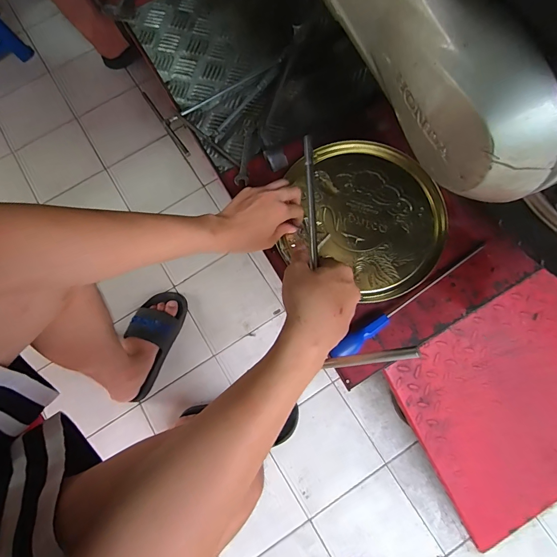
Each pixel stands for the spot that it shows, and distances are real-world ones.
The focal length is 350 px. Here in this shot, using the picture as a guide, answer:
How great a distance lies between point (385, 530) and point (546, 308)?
0.55 m

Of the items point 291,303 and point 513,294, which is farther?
point 513,294

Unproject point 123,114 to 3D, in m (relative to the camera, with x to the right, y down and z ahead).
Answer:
(-0.452, -0.478, 1.022)

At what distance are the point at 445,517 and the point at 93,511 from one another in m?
0.74

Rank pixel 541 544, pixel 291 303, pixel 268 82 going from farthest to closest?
pixel 541 544 → pixel 268 82 → pixel 291 303

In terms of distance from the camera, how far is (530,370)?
2.276ft

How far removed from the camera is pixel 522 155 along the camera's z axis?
249 mm

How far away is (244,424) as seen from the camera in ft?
0.85

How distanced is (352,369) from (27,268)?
1.299 feet

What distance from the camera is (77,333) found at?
504mm

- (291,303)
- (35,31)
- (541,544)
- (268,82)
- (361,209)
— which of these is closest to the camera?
(291,303)

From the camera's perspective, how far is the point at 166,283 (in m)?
0.86

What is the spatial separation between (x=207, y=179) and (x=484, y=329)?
0.74 meters

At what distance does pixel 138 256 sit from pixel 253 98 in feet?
1.27

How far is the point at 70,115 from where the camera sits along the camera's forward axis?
1025 mm

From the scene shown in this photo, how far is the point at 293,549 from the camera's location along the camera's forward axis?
0.72m

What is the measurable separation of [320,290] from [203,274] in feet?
2.01

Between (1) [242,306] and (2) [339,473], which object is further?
(1) [242,306]

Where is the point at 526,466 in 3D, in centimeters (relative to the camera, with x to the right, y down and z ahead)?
(48.5, 36.7, 68.6)

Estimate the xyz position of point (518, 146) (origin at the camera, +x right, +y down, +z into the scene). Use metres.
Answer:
(0.169, -0.093, 0.246)

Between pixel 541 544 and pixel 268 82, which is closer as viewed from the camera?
pixel 268 82

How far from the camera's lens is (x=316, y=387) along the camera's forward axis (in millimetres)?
800

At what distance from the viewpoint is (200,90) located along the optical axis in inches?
24.46
